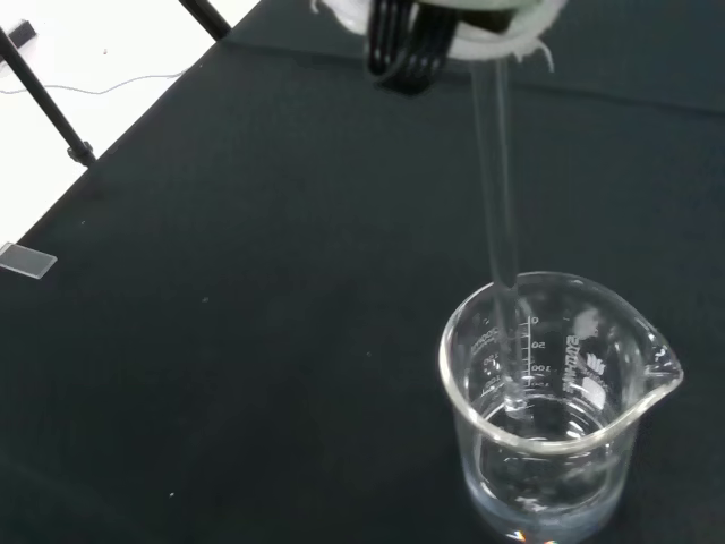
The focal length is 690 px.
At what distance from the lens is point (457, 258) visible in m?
0.381

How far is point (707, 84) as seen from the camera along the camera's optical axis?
0.434 m

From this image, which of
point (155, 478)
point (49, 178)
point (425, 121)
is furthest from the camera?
point (49, 178)

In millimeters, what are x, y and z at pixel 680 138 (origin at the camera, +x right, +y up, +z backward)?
(184, 79, -409)

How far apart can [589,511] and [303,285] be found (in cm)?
19.6

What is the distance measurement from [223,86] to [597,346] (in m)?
0.376

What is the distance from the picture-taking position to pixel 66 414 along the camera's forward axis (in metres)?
0.362

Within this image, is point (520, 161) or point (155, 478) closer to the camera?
point (155, 478)

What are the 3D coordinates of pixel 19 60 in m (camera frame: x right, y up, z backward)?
(-0.434, 0.267, -0.876)

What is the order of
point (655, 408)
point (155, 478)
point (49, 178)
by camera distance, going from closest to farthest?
point (655, 408), point (155, 478), point (49, 178)

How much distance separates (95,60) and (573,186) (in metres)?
2.022

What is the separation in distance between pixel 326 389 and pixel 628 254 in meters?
0.171

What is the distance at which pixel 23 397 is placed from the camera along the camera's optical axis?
0.374 m

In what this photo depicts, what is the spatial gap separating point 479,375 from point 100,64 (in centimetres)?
209.6

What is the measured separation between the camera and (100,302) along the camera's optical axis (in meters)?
0.409

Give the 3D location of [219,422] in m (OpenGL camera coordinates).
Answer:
(-0.072, -0.074, -0.342)

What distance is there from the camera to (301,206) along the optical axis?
1.410ft

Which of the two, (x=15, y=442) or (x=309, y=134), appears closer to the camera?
(x=15, y=442)

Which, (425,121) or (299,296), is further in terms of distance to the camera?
(425,121)

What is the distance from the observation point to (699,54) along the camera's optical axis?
0.453 m

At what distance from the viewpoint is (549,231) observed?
0.382 meters

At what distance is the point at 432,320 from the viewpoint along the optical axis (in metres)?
0.358

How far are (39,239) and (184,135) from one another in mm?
121
